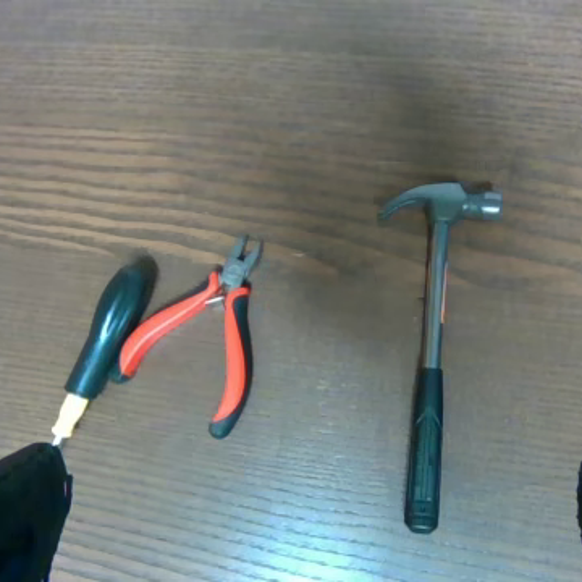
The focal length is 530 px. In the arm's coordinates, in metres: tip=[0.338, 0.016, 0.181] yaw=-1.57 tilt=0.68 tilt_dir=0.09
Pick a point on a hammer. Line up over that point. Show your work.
Hammer: pixel (453, 204)
Where the gripper would land: (349, 434)
Error right in the image ≈ 0.058 m
Error up in the image ≈ 0.123 m
Image right, in the arm's axes = (cos(yaw), sin(yaw)) = (cos(-1.57), sin(-1.57)) = (0.001, -1.000)
Image up, in the arm's axes = (-sin(yaw), cos(yaw)) = (1.000, 0.001)
Move = error right × image right + error up × image up = 0.058 × (0.001, -1.000) + 0.123 × (1.000, 0.001) = (0.123, -0.058) m
Goal = tip + move = (0.338, 0.016) + (0.123, -0.058) = (0.461, -0.042) m
Distance to move = √(0.123² + (-0.058)²) = 0.136 m
Already lined up (within 0.02 m)? 0.136 ≥ 0.02, so no
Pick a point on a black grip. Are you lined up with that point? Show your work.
Black grip: pixel (427, 411)
Where the gripper would land: (349, 434)
Error right in the image ≈ 0.040 m
Error up in the image ≈ 0.012 m
Image right, in the arm's axes = (cos(yaw), sin(yaw)) = (cos(-1.57), sin(-1.57)) = (0.001, -1.000)
Image up, in the arm's axes = (-sin(yaw), cos(yaw)) = (1.000, 0.001)
Move = error right × image right + error up × image up = 0.040 × (0.001, -1.000) + 0.012 × (1.000, 0.001) = (0.012, -0.040) m
Goal = tip + move = (0.338, 0.016) + (0.012, -0.040) = (0.350, -0.024) m
Distance to move = √(0.012² + (-0.040)²) = 0.042 m
Lined up (within 0.02 m)? 0.042 ≥ 0.02, so no
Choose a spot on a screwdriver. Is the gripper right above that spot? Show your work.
Screwdriver: pixel (130, 288)
Where the gripper would land: (349, 434)
Error right in the image ≈ -0.120 m
Error up in the image ≈ 0.077 m
Image right, in the arm's axes = (cos(yaw), sin(yaw)) = (cos(-1.57), sin(-1.57)) = (0.001, -1.000)
Image up, in the arm's axes = (-sin(yaw), cos(yaw)) = (1.000, 0.001)
Move = error right × image right + error up × image up = -0.120 × (0.001, -1.000) + 0.077 × (1.000, 0.001) = (0.077, 0.120) m
Goal = tip + move = (0.338, 0.016) + (0.077, 0.120) = (0.415, 0.136) m
Distance to move = √(0.077² + 0.120²) = 0.143 m
Lined up (within 0.02 m)? 0.143 ≥ 0.02, so no
